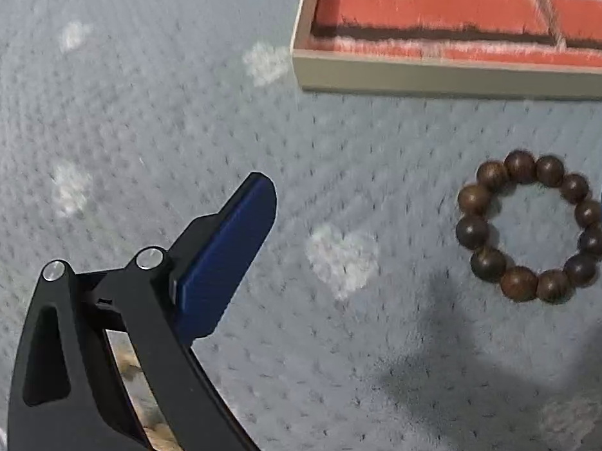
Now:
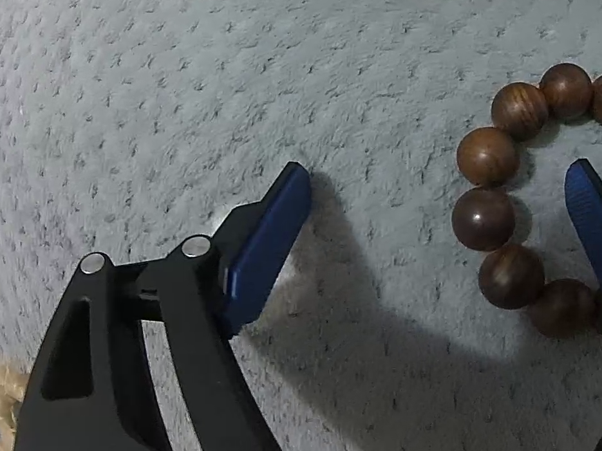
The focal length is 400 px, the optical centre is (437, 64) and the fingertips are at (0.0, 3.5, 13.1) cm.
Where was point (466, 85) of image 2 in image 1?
[462, 160]
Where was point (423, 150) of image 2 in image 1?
[439, 196]
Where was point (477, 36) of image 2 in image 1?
[469, 133]
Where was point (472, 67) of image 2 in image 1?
[466, 151]
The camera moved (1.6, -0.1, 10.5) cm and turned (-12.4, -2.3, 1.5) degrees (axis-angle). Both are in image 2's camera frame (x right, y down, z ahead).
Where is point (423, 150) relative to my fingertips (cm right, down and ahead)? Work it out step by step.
Match in image 1: (439, 196)
Lens distortion: too large to triangulate
Depth: about 12.9 cm
Right of the camera = (x - centre x) * depth / focal length = (423 - 437) * 12.9 / 400 = -0.5 cm
Down from the camera = (y - centre y) * depth / focal length = (150 - 64) * 12.9 / 400 = 2.8 cm
From the fingertips = (right, down, depth) - fingertips = (-0.5, 2.8, 12.9) - (0.0, 3.5, 13.1) = (-0.5, -0.7, -0.2) cm
If I closed now, would that point be between the fingertips? yes
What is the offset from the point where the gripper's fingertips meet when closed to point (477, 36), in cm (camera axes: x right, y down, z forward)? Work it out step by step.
Match in image 1: (469, 133)
Lens distortion: small
Without the rotation = (469, 133) rotated by (12.4, 2.3, -1.5) degrees = (485, 45)
Parallax in y = 45 - 36 = 9 px, too small to triangulate
Depth: about 15.3 cm
Right of the camera = (x - centre x) * depth / focal length = (477 - 437) * 15.3 / 400 = 1.5 cm
Down from the camera = (y - centre y) * depth / focal length = (36 - 64) * 15.3 / 400 = -1.1 cm
From the fingertips = (right, down, depth) - fingertips = (1.5, -1.1, 15.3) - (0.0, 3.5, 13.1) = (1.5, -4.6, 2.2) cm
If I closed now, would that point be between the fingertips? no
